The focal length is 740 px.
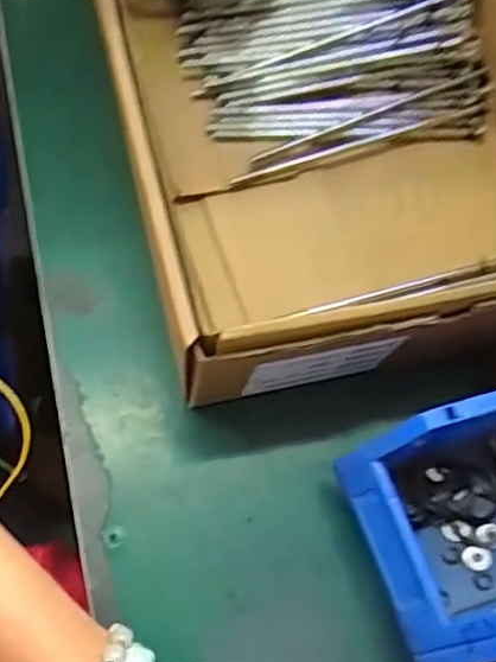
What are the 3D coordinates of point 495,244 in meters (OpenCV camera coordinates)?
(0.153, -0.051, 0.501)

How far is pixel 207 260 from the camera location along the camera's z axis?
0.49 m

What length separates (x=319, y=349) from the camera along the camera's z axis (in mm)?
377

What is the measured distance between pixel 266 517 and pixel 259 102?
0.885 ft

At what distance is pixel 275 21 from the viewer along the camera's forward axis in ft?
1.71

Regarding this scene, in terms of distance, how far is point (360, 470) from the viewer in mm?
397

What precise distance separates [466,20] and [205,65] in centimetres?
17.7

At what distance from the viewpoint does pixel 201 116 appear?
1.633 ft

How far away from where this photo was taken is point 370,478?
396mm

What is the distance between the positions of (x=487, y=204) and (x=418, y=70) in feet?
0.34

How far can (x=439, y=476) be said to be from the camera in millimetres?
437

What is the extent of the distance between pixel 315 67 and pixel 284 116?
0.04m

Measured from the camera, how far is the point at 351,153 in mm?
508

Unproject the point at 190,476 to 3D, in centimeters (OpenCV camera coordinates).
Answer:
(-3.5, 8.7, 43.0)

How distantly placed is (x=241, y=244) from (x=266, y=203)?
0.099 feet

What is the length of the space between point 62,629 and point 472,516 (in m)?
0.24

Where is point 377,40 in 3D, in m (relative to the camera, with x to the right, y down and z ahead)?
(0.083, -0.191, 0.530)

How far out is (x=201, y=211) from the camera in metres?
0.48
